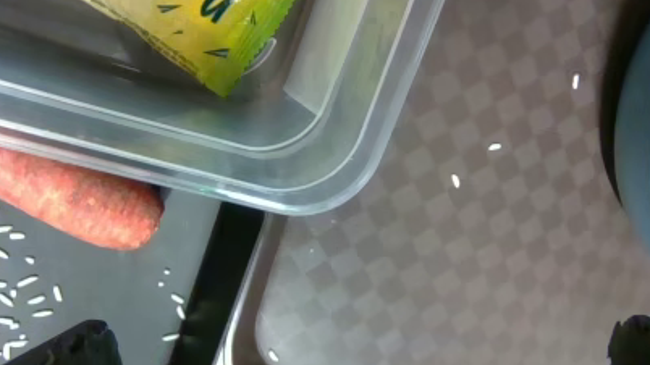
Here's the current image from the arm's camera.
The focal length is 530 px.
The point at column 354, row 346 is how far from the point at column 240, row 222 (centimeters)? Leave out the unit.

9

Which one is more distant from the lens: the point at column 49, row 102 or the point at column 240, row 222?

point at column 240, row 222

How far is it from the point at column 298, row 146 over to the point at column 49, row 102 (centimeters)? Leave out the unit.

6

